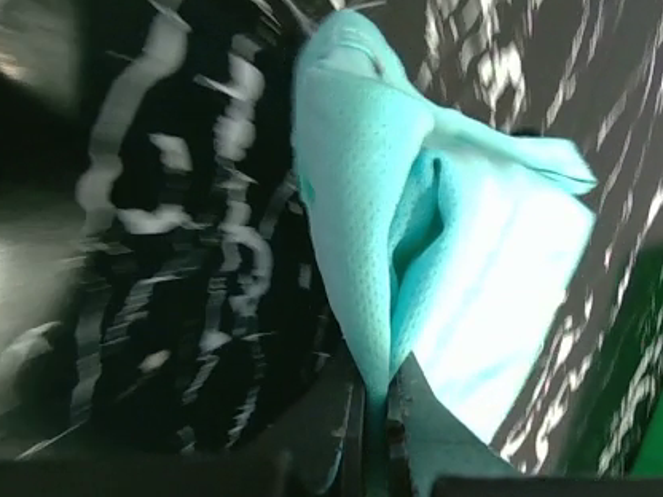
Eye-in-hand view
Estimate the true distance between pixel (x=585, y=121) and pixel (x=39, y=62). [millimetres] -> 241 mm
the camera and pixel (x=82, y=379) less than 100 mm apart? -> no
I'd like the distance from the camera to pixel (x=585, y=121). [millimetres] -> 298 mm
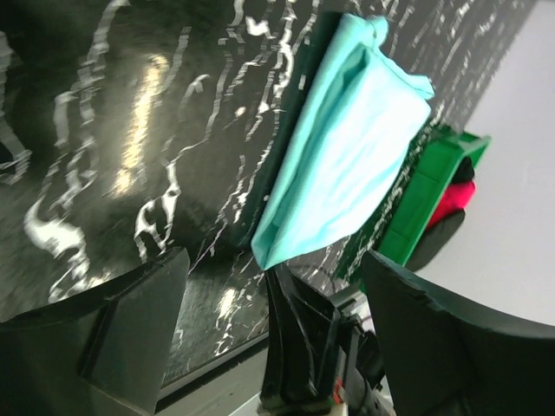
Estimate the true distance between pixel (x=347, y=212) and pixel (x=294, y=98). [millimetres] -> 173 mm
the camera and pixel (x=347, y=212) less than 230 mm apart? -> no
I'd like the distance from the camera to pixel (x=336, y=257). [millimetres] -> 517 mm
